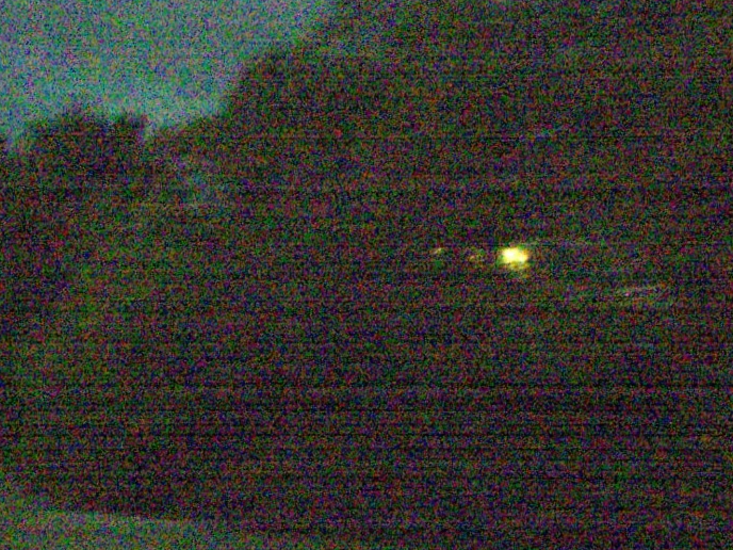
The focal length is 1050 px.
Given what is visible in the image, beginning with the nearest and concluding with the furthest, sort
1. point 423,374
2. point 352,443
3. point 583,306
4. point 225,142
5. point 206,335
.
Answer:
1. point 583,306
2. point 423,374
3. point 352,443
4. point 206,335
5. point 225,142

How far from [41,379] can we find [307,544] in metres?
15.0

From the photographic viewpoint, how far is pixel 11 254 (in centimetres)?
3675

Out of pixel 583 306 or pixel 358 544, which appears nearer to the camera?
pixel 583 306

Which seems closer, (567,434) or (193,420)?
(567,434)

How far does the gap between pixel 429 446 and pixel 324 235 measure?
4.77 m

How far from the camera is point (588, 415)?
1440 cm

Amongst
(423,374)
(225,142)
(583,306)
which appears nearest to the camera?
(583,306)

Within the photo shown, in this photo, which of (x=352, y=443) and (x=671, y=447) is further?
(x=352, y=443)

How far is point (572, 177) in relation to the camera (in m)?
17.2

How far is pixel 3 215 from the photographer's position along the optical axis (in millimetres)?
38385

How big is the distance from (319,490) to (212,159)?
9318 mm

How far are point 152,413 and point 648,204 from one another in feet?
33.2

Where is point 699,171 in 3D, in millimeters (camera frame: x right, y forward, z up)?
(4217, 13421, 1251)

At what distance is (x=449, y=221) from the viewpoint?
15.5m

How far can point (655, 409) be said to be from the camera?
1541cm

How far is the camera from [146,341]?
20797 millimetres

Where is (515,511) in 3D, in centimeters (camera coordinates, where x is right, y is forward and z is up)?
(220, 1526, -336)

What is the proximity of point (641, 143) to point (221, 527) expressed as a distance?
30.1ft

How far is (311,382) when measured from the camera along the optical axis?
2103 centimetres

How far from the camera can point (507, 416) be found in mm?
15840

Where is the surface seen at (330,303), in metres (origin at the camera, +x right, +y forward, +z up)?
(-0.66, 19.17, -0.51)

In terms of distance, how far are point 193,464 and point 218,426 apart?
2.91 feet
